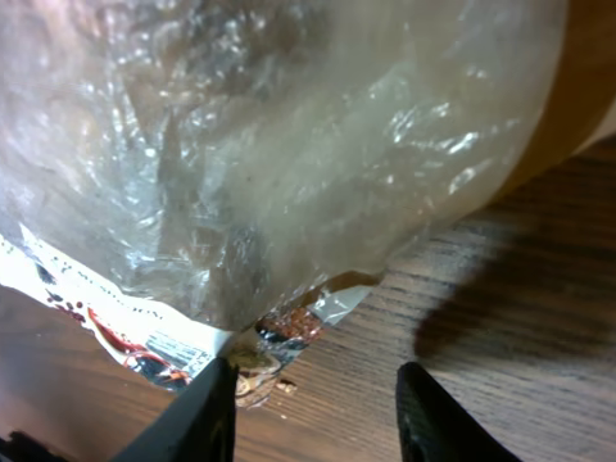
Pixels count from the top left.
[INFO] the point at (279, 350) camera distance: 10.0 cm
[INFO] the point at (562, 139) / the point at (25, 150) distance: 10.1 cm
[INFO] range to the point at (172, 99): 6.8 cm
